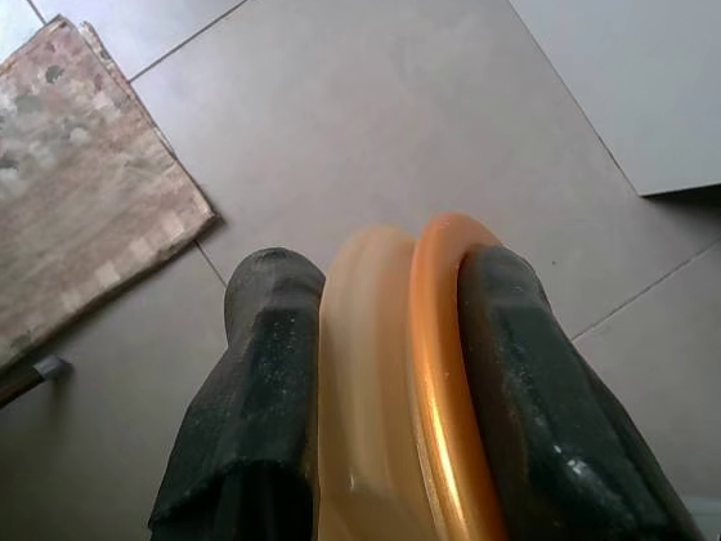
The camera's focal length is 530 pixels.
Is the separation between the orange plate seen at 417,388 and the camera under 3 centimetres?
Nope
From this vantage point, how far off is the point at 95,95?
Close to 63.2 centimetres.
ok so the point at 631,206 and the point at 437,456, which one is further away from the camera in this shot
Probably the point at 631,206.
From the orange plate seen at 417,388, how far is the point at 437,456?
Somewhere around 0.9 centimetres.
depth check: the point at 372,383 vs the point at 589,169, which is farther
It's the point at 589,169.
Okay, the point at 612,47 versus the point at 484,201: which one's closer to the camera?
The point at 612,47 sits closer.
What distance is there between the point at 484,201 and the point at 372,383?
approx 61.3 centimetres
